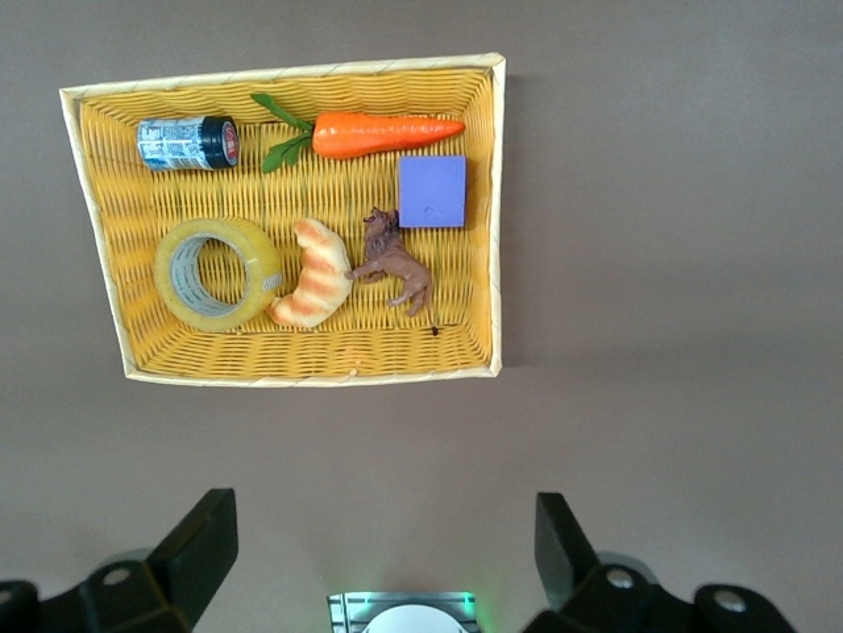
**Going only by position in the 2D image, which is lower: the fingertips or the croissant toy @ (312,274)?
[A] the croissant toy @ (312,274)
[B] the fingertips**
[B]

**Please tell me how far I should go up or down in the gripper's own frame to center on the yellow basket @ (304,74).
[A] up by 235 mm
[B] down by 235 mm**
[A]

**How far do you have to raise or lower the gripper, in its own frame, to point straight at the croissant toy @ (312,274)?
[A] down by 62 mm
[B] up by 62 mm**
[B]

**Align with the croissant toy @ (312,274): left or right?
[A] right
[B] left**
[B]

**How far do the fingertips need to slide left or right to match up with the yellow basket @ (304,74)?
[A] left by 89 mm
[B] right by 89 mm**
[A]

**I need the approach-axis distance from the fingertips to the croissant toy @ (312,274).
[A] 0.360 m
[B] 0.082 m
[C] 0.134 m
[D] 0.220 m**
[A]

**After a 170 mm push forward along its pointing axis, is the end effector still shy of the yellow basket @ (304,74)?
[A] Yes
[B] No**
[A]

